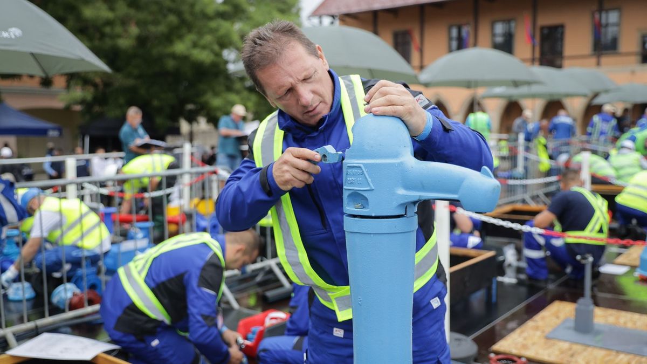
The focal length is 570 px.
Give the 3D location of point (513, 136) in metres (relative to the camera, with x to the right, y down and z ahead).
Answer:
(5.47, -1.30, 16.50)

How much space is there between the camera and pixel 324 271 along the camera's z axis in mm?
1845

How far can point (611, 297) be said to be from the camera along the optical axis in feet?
20.0

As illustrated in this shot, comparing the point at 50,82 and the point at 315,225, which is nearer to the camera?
the point at 315,225

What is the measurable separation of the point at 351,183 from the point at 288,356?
2.77 m

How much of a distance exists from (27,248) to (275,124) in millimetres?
4310

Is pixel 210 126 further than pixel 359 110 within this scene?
Yes

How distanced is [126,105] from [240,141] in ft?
35.2

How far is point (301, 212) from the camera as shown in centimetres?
180

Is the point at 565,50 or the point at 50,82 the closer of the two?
the point at 50,82

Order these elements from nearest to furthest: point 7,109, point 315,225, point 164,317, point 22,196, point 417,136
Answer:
point 417,136
point 315,225
point 164,317
point 22,196
point 7,109

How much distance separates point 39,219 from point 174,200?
412 centimetres

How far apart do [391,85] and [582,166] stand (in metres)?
7.94

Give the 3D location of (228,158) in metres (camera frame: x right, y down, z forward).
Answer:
(-1.81, -0.44, 10.91)

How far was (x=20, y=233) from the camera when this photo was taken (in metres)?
4.91

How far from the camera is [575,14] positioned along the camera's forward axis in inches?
1124

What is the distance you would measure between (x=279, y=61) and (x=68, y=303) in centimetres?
463

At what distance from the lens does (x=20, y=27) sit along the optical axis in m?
3.83

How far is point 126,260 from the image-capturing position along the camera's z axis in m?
5.96

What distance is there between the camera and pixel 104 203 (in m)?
11.5

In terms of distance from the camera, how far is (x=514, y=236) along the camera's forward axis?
7945mm

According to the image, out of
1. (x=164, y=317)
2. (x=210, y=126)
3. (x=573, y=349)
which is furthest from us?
(x=210, y=126)

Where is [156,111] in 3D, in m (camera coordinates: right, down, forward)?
(-6.14, -2.59, 21.02)
